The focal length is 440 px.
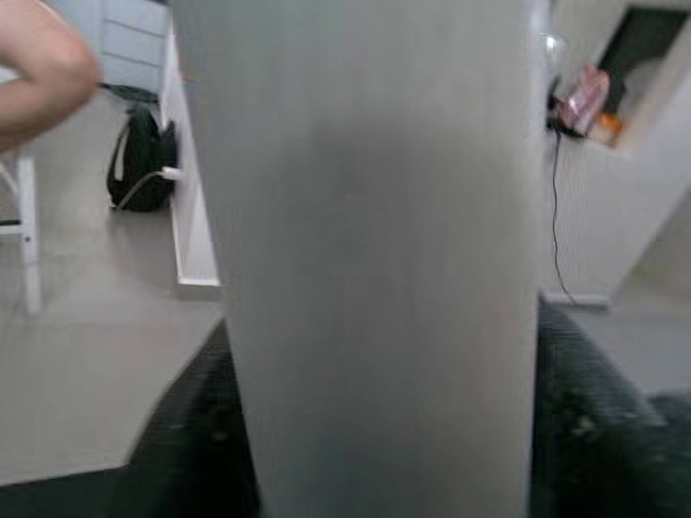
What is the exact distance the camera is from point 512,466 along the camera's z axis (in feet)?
0.197

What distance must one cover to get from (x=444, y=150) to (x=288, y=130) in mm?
20

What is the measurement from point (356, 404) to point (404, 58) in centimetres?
4.3

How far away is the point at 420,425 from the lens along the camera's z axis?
57mm

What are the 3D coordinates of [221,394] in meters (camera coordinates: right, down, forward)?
(-0.017, 0.019, 0.063)

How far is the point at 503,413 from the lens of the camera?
2.28 inches

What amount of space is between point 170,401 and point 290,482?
20 millimetres

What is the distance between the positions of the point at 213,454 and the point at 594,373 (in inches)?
2.07

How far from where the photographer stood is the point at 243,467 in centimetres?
6.2

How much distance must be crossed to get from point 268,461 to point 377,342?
0.023 meters

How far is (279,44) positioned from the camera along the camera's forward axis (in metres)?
0.053

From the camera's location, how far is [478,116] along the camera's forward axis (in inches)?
2.19

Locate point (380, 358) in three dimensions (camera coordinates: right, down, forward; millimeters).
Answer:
(5, 13, 57)

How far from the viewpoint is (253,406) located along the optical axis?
60mm

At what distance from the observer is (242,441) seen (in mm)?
62

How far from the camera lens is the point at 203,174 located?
0.063 meters

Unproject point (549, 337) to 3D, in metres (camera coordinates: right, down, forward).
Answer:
(0.031, 0.012, 0.066)
